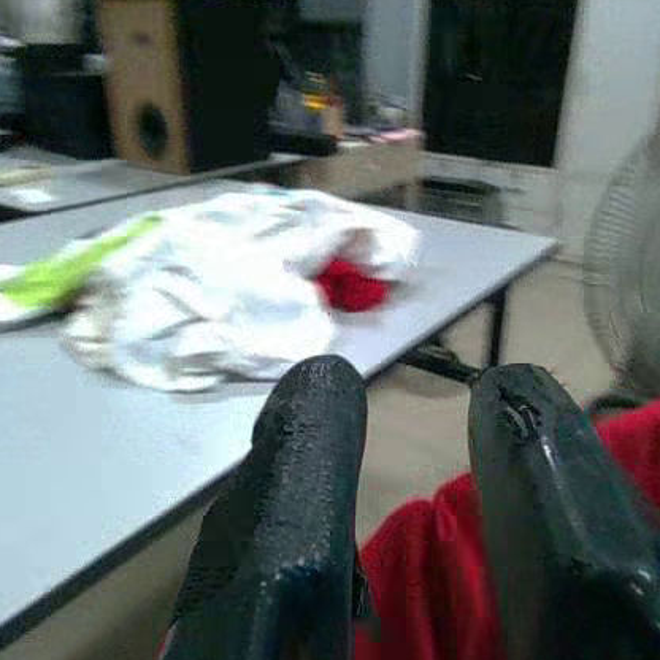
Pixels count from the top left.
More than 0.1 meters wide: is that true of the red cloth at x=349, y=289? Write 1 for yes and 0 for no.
0
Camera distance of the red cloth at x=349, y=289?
689 millimeters
